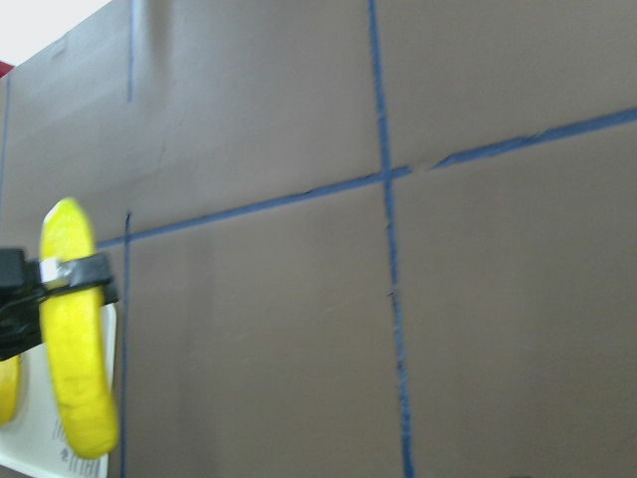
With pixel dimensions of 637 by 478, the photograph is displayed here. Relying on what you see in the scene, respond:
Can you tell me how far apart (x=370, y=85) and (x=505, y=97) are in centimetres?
13.4

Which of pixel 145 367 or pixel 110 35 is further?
pixel 110 35

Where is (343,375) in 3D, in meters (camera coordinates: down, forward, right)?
(0.133, 0.443, 0.023)

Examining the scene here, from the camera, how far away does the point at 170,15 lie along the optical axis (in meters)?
0.66

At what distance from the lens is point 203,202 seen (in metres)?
0.58

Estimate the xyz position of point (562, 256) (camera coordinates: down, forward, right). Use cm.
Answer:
(1.5, 35.5, 18.7)

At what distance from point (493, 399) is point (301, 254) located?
22.7 cm

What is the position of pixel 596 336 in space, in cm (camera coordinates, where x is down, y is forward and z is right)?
(7.2, 33.7, 20.3)

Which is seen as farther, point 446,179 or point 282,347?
point 282,347

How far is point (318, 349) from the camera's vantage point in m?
0.46

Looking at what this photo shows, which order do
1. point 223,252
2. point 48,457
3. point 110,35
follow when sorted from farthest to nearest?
point 110,35 → point 48,457 → point 223,252

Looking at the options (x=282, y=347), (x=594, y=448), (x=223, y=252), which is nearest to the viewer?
(x=594, y=448)

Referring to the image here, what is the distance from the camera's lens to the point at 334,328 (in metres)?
0.45

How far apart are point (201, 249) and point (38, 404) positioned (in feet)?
1.36

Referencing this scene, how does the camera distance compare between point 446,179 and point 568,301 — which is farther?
point 446,179

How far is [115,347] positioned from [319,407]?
33.6 cm

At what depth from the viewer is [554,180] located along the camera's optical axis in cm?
36.4

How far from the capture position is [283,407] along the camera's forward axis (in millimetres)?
476

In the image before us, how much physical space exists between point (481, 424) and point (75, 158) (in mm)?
710

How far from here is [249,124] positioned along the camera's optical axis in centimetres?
54.9

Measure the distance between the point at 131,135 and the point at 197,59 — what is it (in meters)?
0.16

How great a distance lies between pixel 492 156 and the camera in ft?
1.29

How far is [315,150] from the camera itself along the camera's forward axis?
1.618 ft
